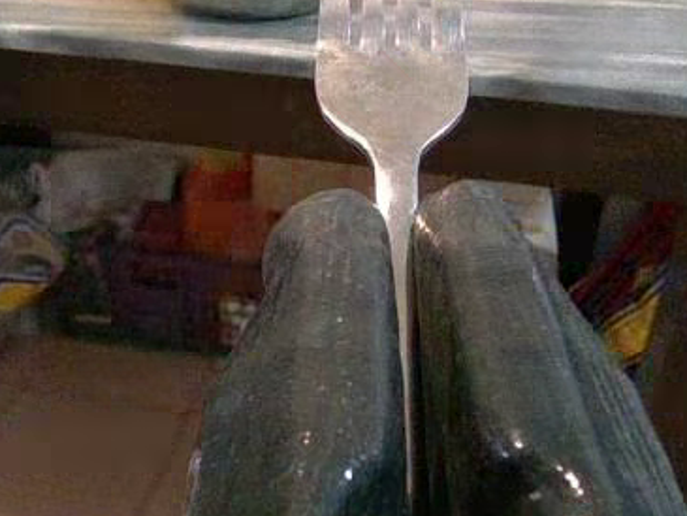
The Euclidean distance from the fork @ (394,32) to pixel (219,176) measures 1.067 m.
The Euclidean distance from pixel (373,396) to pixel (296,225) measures 0.030 m.
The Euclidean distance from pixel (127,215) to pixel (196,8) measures 0.749 m.
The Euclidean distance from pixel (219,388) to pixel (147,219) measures 1.230 m.
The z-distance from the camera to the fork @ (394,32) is 0.128 m.
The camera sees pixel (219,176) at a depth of 1.172 m.
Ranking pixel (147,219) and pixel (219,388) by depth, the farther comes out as pixel (147,219).
